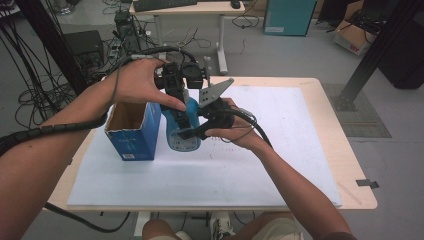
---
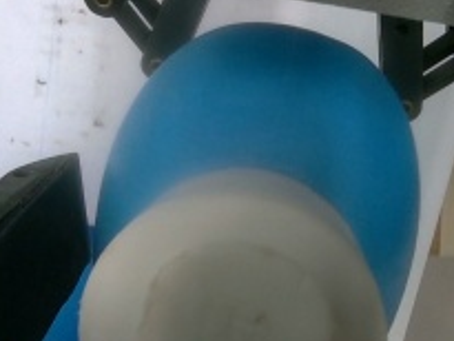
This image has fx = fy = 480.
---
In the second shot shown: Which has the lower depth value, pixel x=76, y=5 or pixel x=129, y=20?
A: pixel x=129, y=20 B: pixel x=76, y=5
A
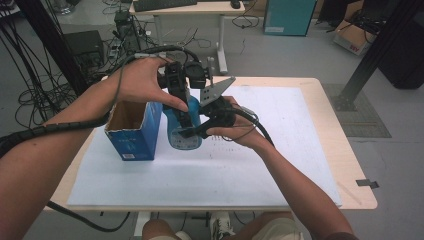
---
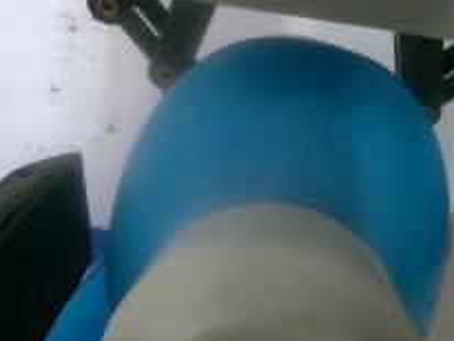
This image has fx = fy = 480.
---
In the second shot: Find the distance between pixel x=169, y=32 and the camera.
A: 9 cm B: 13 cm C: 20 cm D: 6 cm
B
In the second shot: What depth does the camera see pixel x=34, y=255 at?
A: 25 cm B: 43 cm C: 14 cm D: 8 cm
D
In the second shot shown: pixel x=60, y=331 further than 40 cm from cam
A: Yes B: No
B
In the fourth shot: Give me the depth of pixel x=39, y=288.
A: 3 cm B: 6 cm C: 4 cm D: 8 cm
D
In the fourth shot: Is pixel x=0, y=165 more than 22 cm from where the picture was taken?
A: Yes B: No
A
